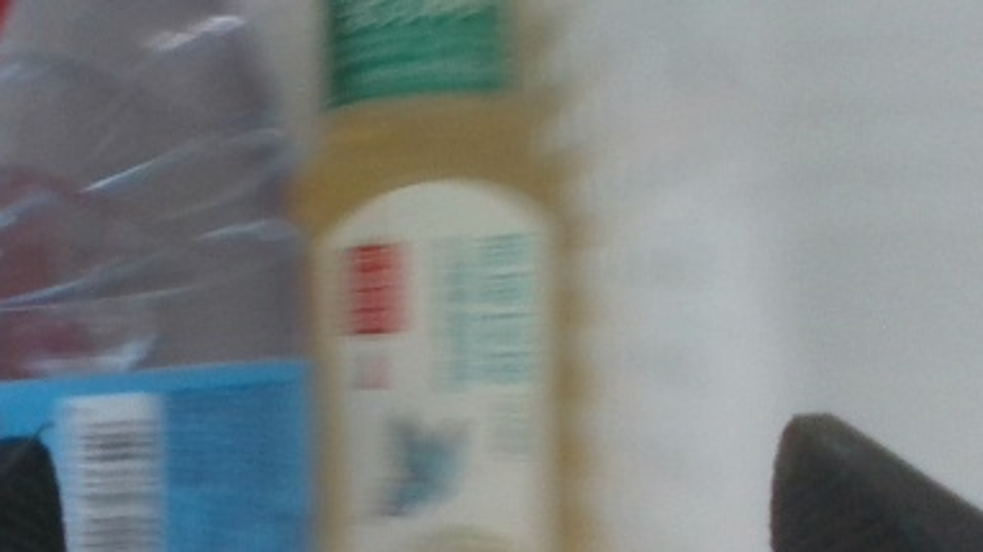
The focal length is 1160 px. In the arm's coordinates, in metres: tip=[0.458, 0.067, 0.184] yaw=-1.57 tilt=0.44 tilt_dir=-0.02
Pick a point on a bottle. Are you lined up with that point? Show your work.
Bottle: at (129, 245)
Going straight down, the gripper lands at: (408, 402)
Error right in the picture ≈ -0.047 m
Error up in the picture ≈ 0.032 m
Picture right, in the arm's axes = (cos(yaw), sin(yaw)) = (cos(-1.57), sin(-1.57)) = (0.001, -1.000)
Picture up, in the arm's axes = (-sin(yaw), cos(yaw)) = (1.000, 0.001)
Move = error right × picture right + error up × picture up = -0.047 × (0.001, -1.000) + 0.032 × (1.000, 0.001) = (0.032, 0.047) m
Goal = tip + move = (0.458, 0.067) + (0.032, 0.047) = (0.490, 0.114) m
Length of the move = √(0.032² + 0.047²) = 0.057 m
Lined up (within 0.02 m)? 0.057 ≥ 0.02, so no
